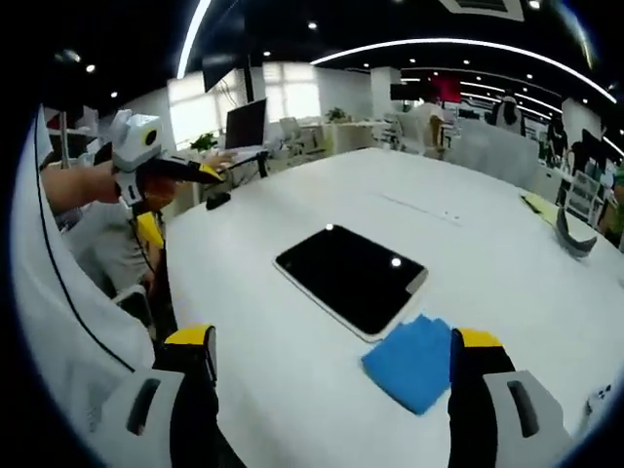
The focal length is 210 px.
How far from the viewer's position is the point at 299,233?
442mm

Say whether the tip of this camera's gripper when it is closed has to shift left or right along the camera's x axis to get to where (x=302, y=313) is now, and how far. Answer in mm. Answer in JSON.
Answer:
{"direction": "left", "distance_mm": 39}

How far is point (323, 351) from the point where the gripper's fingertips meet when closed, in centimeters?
12.5

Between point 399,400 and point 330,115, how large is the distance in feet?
15.002

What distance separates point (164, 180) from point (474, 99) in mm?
7014

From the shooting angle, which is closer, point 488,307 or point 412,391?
point 412,391

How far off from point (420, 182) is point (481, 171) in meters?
0.492

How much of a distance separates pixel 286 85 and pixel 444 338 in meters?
5.718

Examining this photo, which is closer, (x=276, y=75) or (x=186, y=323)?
(x=186, y=323)

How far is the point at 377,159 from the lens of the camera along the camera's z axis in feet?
3.018

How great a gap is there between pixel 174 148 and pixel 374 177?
4586 mm

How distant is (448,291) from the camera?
0.876ft

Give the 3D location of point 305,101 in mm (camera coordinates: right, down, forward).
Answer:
(-459, -3627, 4566)

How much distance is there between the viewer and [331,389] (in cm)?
18.0

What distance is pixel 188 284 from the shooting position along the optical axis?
33.6 cm

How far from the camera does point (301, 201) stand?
1.899 feet

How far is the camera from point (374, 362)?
0.197 meters

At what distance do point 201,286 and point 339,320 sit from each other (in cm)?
26.1

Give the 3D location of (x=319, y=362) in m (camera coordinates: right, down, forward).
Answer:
(-0.004, 0.144, 0.210)

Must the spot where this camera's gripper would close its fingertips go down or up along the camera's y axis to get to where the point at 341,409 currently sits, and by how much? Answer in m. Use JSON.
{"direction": "down", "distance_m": 0.122}

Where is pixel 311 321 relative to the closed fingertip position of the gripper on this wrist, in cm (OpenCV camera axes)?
(-2.7, 5.5, 13.3)

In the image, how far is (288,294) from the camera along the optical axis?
0.995ft

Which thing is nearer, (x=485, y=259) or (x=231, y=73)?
(x=485, y=259)

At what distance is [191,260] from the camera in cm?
39.8

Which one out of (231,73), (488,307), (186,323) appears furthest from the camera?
(231,73)

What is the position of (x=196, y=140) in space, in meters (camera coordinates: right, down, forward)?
(-1.734, -1.344, 2.197)

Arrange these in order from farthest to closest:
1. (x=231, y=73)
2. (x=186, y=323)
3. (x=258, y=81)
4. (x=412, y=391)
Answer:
(x=258, y=81)
(x=231, y=73)
(x=186, y=323)
(x=412, y=391)
